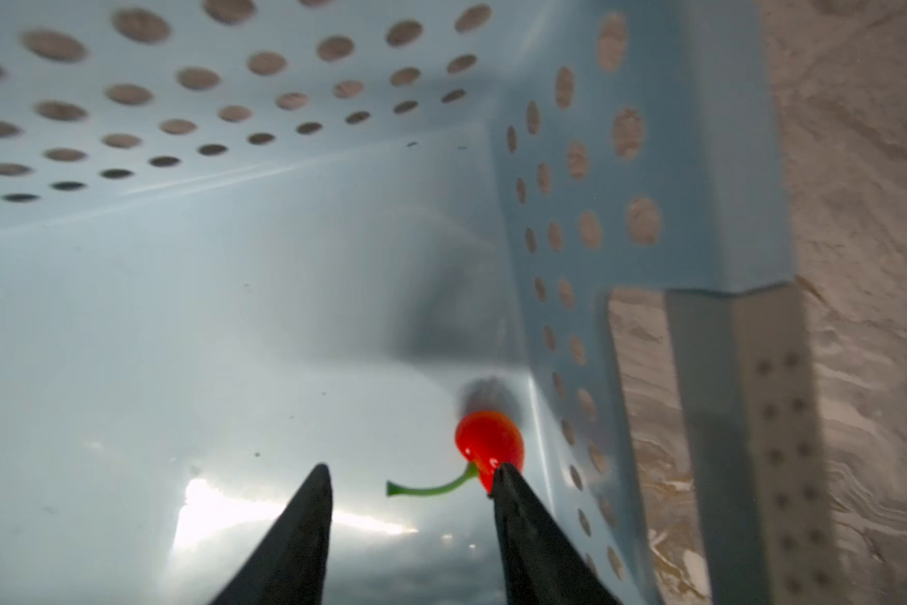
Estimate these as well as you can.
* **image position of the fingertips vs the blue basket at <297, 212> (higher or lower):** Lower.
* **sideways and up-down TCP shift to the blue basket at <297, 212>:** 44 mm left / 55 mm up.
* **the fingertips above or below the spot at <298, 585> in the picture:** Above.
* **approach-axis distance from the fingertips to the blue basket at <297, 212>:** 60 mm.
